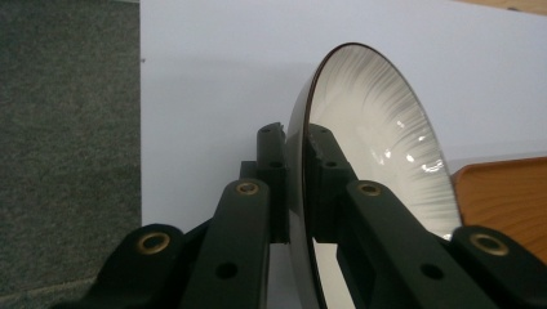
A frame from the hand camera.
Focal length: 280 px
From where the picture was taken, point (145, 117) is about 18 cm away.
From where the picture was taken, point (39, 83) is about 82 cm away.
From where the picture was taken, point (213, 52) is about 22 cm away.
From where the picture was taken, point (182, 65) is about 20 cm away.
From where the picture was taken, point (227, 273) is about 5 cm away.
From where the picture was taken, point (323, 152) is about 9 cm away.
